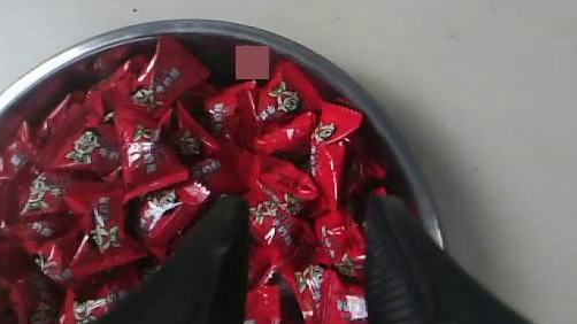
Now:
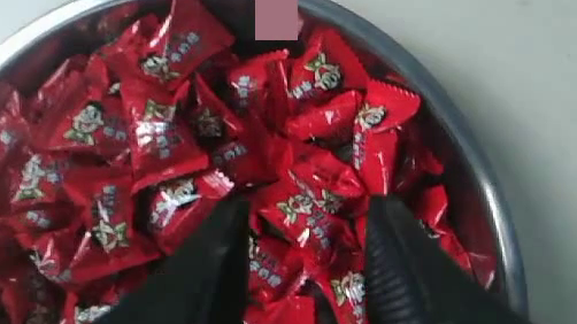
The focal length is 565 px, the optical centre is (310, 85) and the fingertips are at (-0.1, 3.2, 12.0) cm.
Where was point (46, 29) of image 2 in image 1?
[52, 69]
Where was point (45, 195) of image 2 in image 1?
[49, 207]
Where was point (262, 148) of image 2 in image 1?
[234, 163]
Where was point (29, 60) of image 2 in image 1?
[36, 95]
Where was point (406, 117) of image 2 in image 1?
[351, 131]
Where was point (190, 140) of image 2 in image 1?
[173, 157]
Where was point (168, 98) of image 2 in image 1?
[154, 123]
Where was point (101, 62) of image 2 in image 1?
[97, 95]
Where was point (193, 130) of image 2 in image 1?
[175, 149]
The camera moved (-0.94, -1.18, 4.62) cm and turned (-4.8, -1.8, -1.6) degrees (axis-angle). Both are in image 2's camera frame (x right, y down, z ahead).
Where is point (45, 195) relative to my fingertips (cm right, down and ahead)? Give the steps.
Match in image 1: (49, 207)
Lens distortion: small
With the camera's turn undone = (49, 207) rotated by (4.8, 1.8, 1.6) degrees = (71, 150)
Shift in y = 150 − 195 = -45 px
Pixels from centre = 150 − 85 = 65 px
Depth = (focal length × move down − pixels from centre × move ahead) ÷ shift = (565 × (-1.18) − 65 × 4.62) ÷ (-45) = (-666.7 − 300.3) ÷ (-45) = -967 ÷ (-45) = 21.5 cm
Right of the camera = (x − centre x) × depth ÷ focal length = (45 − 310) × 21.5 ÷ 565 = -10.1 cm
Down from the camera = (y − centre y) × depth ÷ focal length = (195 − 85) × 21.5 ÷ 565 = 4.2 cm
From the fingertips = (right, down, depth) − fingertips = (-10.1, 4.2, 21.5) − (-0.1, 3.2, 12.0) = (-10.0, 1.0, 9.5) cm
Between the fingers? no
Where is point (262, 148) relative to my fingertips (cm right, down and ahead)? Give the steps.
Match in image 1: (234, 163)
Lens distortion: small
With the camera's turn undone = (234, 163) rotated by (4.8, 1.8, 1.6) degrees = (251, 113)
Shift in y = 113 − 148 = -35 px
Pixels from centre = 113 − 85 = 28 px
Depth = (focal length × move down − pixels from centre × move ahead) ÷ shift = (565 × (-1.18) − 28 × 4.62) ÷ (-35) = (-666.7 − 129.36) ÷ (-35) = -796.06 ÷ (-35) = 22.7 cm
Right of the camera = (x − centre x) × depth ÷ focal length = (262 − 310) × 22.7 ÷ 565 = -1.9 cm
Down from the camera = (y − centre y) × depth ÷ focal length = (148 − 85) × 22.7 ÷ 565 = 2.5 cm
From the fingertips = (right, down, depth) − fingertips = (-1.9, 2.5, 22.7) − (-0.1, 3.2, 12.0) = (-1.8, -0.7, 10.7) cm
Between the fingers? no
